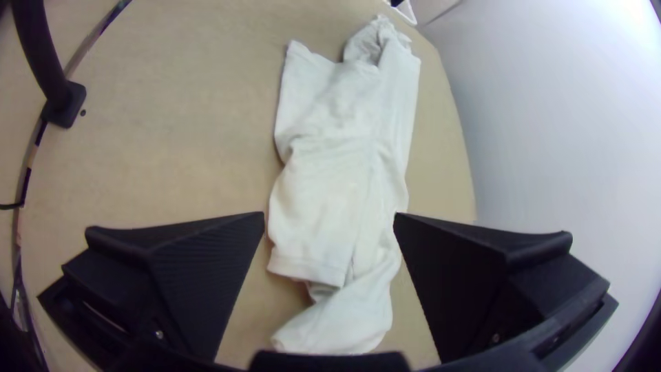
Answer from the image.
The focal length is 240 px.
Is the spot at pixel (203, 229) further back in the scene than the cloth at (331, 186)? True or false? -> False
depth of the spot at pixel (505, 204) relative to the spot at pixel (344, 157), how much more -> 10.5in
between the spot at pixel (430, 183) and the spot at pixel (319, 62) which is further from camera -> The spot at pixel (430, 183)
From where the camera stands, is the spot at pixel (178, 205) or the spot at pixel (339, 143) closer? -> The spot at pixel (178, 205)
